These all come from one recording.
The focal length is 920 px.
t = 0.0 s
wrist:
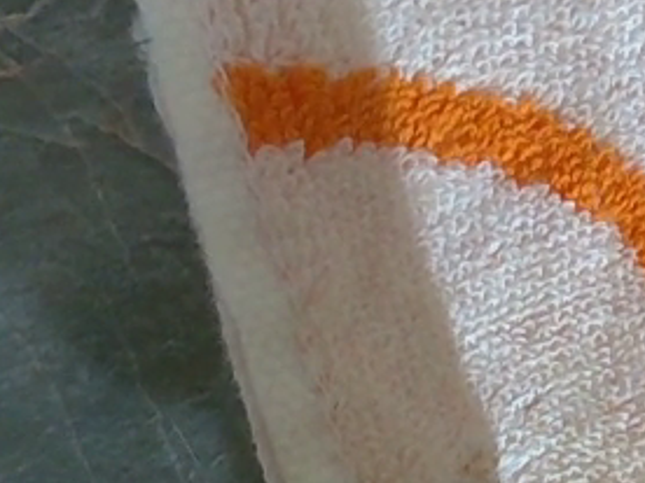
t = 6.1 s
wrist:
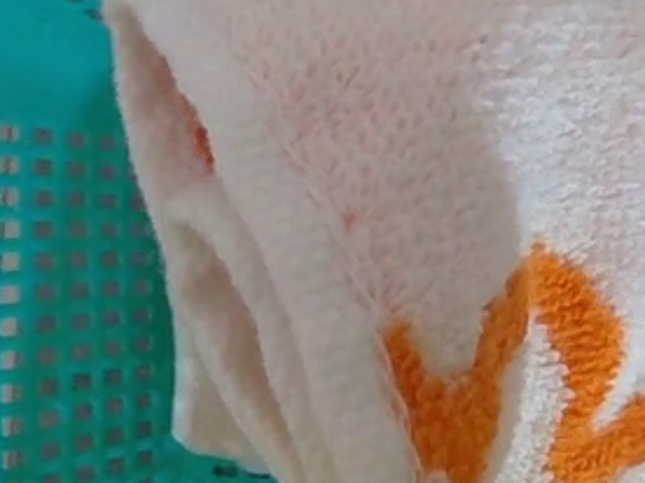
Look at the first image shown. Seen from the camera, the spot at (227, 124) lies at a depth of 8.9 cm.
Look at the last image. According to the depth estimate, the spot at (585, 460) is 11.6 cm from the camera.
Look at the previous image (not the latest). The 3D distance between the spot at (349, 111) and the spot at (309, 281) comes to 1.7 cm.
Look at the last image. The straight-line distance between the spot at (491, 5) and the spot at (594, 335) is 4.2 cm.
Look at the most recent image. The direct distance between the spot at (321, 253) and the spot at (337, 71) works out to 2.1 cm.
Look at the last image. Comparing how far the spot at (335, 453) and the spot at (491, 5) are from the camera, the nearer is the spot at (335, 453).
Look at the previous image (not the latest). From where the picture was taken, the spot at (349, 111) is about 9.1 cm away.
